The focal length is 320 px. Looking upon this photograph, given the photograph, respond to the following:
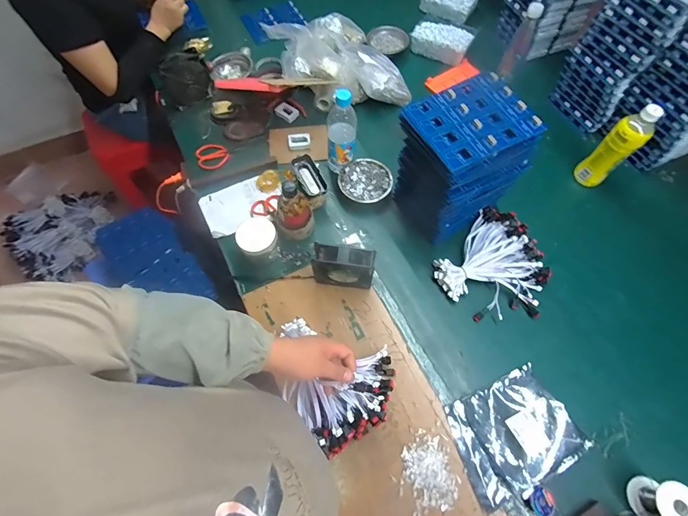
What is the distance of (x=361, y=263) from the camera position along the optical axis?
0.608m

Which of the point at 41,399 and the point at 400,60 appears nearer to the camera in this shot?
the point at 41,399

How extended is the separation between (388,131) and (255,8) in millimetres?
666

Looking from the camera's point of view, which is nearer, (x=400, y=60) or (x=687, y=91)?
(x=687, y=91)

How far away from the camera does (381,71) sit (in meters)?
0.850

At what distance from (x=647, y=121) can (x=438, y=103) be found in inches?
17.14

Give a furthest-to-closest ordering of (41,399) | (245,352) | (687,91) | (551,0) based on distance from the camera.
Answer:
(551,0) > (687,91) > (245,352) > (41,399)

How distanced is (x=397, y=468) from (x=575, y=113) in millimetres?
969

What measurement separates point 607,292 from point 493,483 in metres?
0.504

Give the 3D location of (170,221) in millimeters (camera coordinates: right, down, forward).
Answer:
(-560, -119, 1062)

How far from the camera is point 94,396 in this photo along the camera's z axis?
215mm

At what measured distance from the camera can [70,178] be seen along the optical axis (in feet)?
5.331

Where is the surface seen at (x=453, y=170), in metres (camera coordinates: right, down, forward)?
(0.181, -0.143, 0.534)

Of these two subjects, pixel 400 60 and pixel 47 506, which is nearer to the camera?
pixel 47 506

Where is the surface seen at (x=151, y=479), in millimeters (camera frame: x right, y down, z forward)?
(-124, 143, 209)

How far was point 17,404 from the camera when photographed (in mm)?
180

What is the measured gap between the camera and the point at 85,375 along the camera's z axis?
225 mm

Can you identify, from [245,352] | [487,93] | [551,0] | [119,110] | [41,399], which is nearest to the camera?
[41,399]

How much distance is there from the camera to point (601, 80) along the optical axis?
775mm

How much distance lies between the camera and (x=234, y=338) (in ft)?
1.407

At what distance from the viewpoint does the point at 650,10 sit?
0.654m

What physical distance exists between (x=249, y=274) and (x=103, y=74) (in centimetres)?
69.8

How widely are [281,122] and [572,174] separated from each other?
0.789 metres
